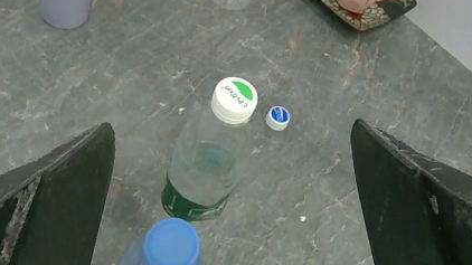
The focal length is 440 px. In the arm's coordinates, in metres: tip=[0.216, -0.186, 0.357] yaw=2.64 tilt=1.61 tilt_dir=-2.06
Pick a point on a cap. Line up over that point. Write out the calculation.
Cap: pixel (172, 245)
Where the gripper would land: (182, 260)
Gap right in the image: about -0.007 m
Gap up in the image: about 0.008 m
Image right, in the arm's axes = (cos(yaw), sin(yaw)) = (cos(2.64), sin(2.64)) = (-0.877, 0.481)
Image up, in the arm's axes = (-sin(yaw), cos(yaw)) = (-0.481, -0.877)
Move = gap right * image right + gap up * image up = -0.007 * (-0.877, 0.481) + 0.008 * (-0.481, -0.877) = (0.002, -0.010) m
New position = tip + move = (0.216, -0.186) + (0.002, -0.010) = (0.218, -0.196) m
Distance to move = sqrt(0.002^2 + (-0.010)^2) = 0.010 m
Lined up before the move (within 0.02 m)? 0.010 < 0.02, so yes
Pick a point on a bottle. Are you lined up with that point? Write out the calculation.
Bottle: pixel (203, 172)
Where the gripper would land: (182, 260)
Gap right in the image: about 0.018 m
Gap up in the image: about 0.096 m
Image right, in the arm's axes = (cos(yaw), sin(yaw)) = (cos(2.64), sin(2.64)) = (-0.877, 0.481)
Image up, in the arm's axes = (-sin(yaw), cos(yaw)) = (-0.481, -0.877)
Move = gap right * image right + gap up * image up = 0.018 * (-0.877, 0.481) + 0.096 * (-0.481, -0.877) = (-0.062, -0.076) m
New position = tip + move = (0.216, -0.186) + (-0.062, -0.076) = (0.154, -0.262) m
Distance to move = sqrt((-0.062)^2 + (-0.076)^2) = 0.098 m
Lined up (within 0.02 m)? 0.098 >= 0.02, so no
